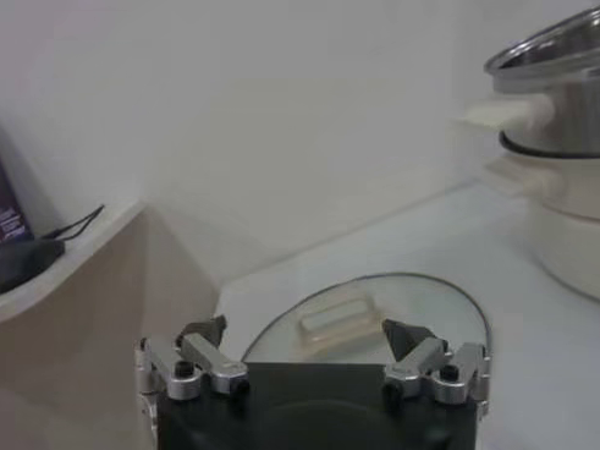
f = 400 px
### Which is nearer to us in this shot, the surface at (187, 201) or the surface at (513, 158)?
The surface at (513, 158)

### Give the depth of the surface at (174, 188) relative to the camera. Round it.
Approx. 68 centimeters

### the depth at the surface at (213, 208)? Round it.
Approx. 70 centimeters

### What is the direct line distance between the surface at (6, 97) and the surface at (213, 208)? Round it.
Approx. 37 centimeters

### how far between the surface at (416, 184) and the surface at (513, 158)
Round it.
Approx. 32 centimeters

### Give me the range from the camera to the surface at (416, 184). Round it.
Approx. 69 centimeters

### Please estimate how far the surface at (489, 76) lies from the surface at (187, 201). Round it.
Approx. 53 centimeters

### Where along the depth axis is the surface at (489, 76), counting from the camera? Round it.
Approx. 63 centimeters

